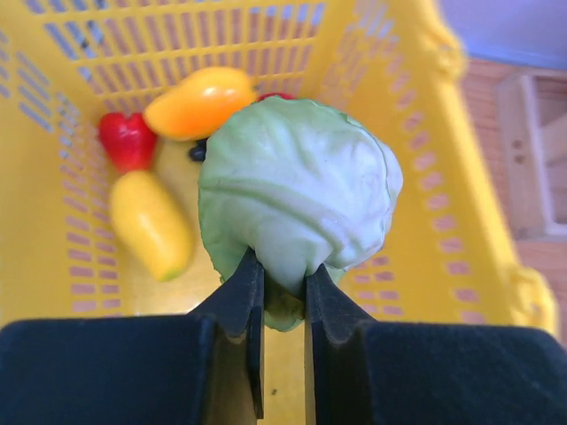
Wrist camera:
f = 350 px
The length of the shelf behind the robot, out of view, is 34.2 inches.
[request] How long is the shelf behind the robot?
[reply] The shelf behind the robot is 34.2 inches long.
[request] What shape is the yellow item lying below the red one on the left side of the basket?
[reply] It is an elongated oval with rounded ends.
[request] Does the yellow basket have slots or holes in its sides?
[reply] Yes, the sides of the yellow basket are covered in rows of slots.
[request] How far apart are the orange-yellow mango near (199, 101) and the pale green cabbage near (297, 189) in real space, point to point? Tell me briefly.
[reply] Approximately 0.268 m.
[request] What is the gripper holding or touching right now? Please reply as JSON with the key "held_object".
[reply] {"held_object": "pale green cabbage-like item"}
